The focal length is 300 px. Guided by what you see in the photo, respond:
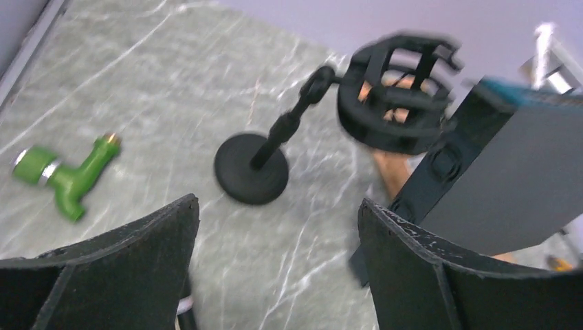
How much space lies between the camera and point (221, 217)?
39.2 centimetres

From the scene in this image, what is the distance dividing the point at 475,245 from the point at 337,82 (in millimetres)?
353

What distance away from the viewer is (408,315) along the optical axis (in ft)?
0.28

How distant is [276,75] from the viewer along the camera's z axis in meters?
0.52

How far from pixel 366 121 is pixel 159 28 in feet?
1.33

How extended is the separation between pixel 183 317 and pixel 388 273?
280mm

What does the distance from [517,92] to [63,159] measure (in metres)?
0.46

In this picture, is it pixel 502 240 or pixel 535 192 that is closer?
pixel 535 192

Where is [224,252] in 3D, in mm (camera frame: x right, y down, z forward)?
(-84, 109, 378)

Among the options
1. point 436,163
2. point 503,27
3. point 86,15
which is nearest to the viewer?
point 436,163

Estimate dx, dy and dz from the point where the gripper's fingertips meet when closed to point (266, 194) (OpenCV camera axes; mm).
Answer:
(-28, 21, 264)

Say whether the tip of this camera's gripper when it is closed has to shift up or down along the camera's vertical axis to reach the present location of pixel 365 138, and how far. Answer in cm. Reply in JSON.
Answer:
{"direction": "up", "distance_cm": 3.8}

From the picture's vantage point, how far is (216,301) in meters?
0.35

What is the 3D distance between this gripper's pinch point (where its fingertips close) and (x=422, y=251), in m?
0.08

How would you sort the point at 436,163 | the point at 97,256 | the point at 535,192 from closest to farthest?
1. the point at 97,256
2. the point at 436,163
3. the point at 535,192

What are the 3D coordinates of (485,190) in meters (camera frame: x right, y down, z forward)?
(0.203, 0.024, 0.307)

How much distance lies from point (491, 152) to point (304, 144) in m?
0.28

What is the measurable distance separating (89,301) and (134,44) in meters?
0.46

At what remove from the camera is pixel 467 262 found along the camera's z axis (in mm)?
70

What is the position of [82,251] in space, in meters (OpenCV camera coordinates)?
(-0.055, 0.022, 0.077)

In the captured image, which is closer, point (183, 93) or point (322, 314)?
point (322, 314)

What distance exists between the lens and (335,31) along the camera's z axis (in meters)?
0.57

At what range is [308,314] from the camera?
39.1 cm

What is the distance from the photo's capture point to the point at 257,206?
41.7 centimetres

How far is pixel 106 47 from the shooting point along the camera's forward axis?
41.4 cm

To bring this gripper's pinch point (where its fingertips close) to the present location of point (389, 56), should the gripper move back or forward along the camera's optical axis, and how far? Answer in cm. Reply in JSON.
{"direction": "forward", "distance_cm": 7.5}

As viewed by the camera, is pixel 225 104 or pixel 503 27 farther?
pixel 503 27
